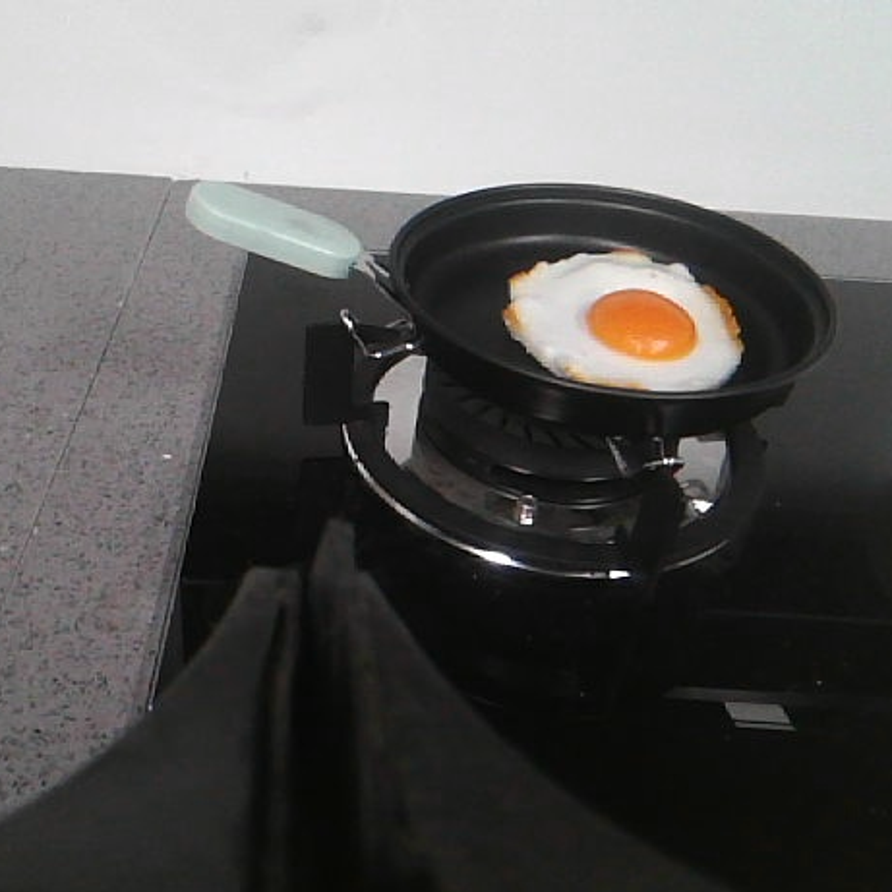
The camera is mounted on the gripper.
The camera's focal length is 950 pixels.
The location of the pale green pan handle at 273,227: how do I move the black round frying pan at 469,287 there, using the camera's left/right, up/down and forward/back? Answer in mm. No need to be exact.
left by 81, up by 13, back by 65

Pretend the robot grabs the pale green pan handle and brings it to the black burner grate. Does the gripper carry it left or right in the frame?
right

To put the pale green pan handle at the black burner grate, which way in the frame must it move? Answer with up or down.
down

